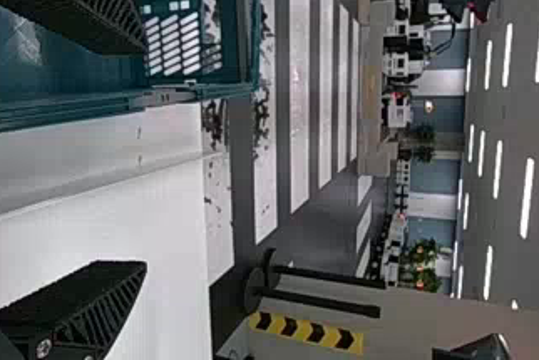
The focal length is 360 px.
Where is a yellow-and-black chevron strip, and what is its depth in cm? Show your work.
Location: (303, 330)
Edge pixels: (249, 319), (362, 344)
Size in pixels = sqrt((362 - 249)^2 + (344 - 319)^2) = 116 px
True size: about 78.1 cm
Distance = focal length * true size / size in pixels = 360 * 78.1 / 116 = 242.4 cm
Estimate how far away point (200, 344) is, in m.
0.60
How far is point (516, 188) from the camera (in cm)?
622.9
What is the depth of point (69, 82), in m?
0.36
